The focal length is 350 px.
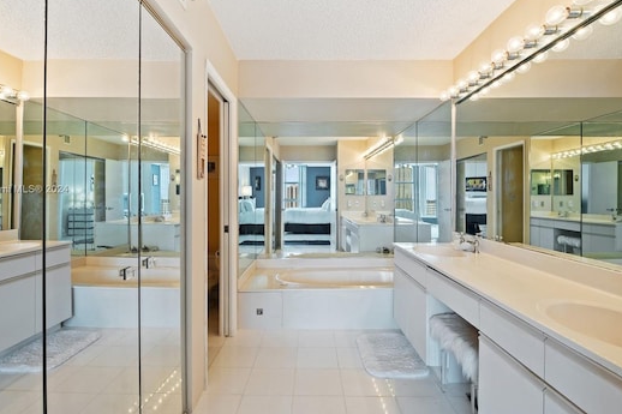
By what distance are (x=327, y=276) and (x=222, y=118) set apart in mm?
2115

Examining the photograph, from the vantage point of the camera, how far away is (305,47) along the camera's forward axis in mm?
2801

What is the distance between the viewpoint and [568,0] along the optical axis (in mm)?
1778

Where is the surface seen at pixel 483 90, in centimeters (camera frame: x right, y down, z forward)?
(131, -89, 266)

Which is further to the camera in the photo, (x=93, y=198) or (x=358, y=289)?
(x=358, y=289)

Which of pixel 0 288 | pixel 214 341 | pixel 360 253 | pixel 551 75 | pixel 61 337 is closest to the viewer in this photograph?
pixel 0 288

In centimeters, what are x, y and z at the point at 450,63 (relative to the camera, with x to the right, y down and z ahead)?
(124, -129, 309)

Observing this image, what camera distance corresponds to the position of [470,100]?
2852mm

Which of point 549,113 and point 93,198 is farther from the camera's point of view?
point 549,113

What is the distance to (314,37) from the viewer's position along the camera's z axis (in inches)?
104

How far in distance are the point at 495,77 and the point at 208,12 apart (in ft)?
6.65

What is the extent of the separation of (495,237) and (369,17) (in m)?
1.80

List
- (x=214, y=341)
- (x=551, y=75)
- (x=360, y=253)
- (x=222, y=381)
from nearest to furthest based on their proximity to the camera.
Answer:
(x=551, y=75)
(x=222, y=381)
(x=214, y=341)
(x=360, y=253)

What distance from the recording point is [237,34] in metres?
2.57

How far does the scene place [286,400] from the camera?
2.20m

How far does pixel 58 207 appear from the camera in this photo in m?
1.02

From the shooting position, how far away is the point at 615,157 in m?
1.61

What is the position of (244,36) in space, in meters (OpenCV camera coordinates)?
(-0.52, -1.32, 2.61)

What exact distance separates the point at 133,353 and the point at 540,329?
160cm

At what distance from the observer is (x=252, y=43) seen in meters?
2.73

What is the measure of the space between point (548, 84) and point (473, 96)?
0.79 meters

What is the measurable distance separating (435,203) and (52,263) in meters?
3.26
